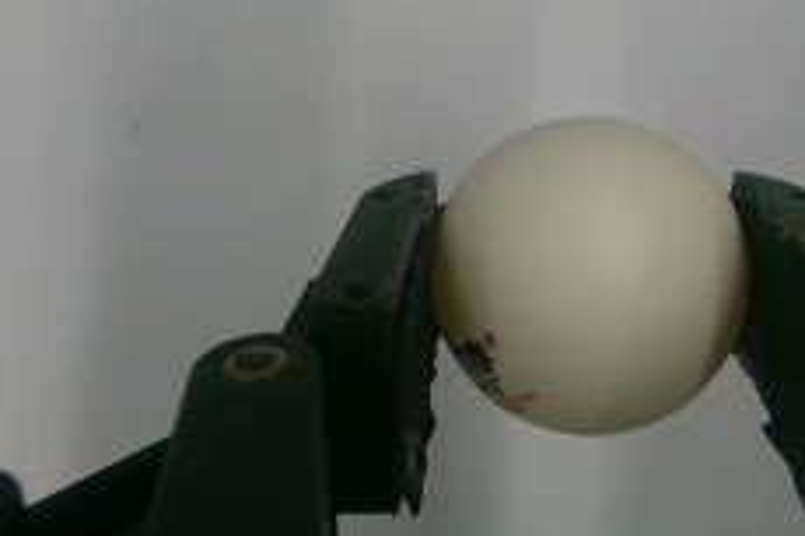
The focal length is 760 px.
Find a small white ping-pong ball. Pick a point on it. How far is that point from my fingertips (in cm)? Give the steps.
Where the fingertips would meet: pixel (582, 236), depth: about 11.4 cm
Small white ping-pong ball: pixel (586, 275), depth: about 7.2 cm
Forward = object depth - fingertip depth = 7.2 - 11.4 = -4.2 cm
Right of the fingertips: about -0.3 cm
Down from the fingertips: about 0.1 cm
Distance = sqrt(forward^2 + right^2 + down^2) = sqrt((-4.2)^2 + (-0.3)^2 + 0.1^2) = 4.2 cm
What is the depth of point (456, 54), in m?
0.203
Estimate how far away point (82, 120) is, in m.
0.204
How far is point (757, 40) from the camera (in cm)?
20.1
